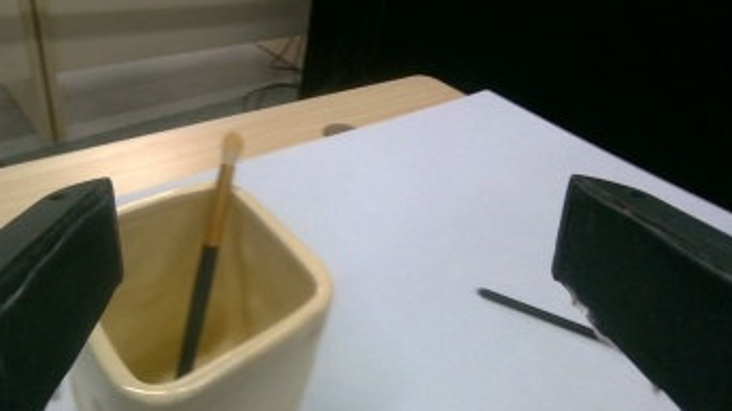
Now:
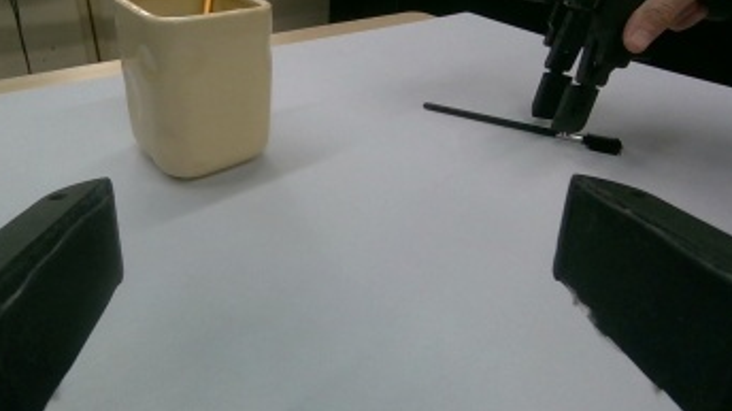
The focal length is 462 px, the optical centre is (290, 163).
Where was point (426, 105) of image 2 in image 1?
[481, 291]
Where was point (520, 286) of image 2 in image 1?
out of view
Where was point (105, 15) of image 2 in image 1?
[51, 12]
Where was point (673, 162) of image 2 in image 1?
out of view
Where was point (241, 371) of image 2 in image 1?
out of view
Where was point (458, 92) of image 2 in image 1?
[517, 257]
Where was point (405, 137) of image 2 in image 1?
[475, 372]
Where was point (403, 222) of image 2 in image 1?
out of view
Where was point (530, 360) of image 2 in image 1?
out of view
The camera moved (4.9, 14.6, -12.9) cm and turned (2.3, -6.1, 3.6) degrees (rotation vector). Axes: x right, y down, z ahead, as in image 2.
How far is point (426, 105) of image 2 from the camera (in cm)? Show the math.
Match in image 1: (481, 291)
Lens distortion: small
Without the rotation = (481, 291) rotated by (-2.3, 6.1, -3.6) degrees = (553, 304)
Parallax in y = 304 - 105 = 199 px
Pixels from centre = 304 - 163 = 141 px
Depth = (focal length · move down - pixels from centre · move ahead) / parallax = (462 · 14.6 - 141 · (-12.9)) / 199 = (6745.2 - (-1818.9)) / 199 = 8564.1 / 199 = 43.0 cm
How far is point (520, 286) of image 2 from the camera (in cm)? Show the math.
Match in image 1: out of view, so can't triangulate
Depth ≈ 24.4 cm
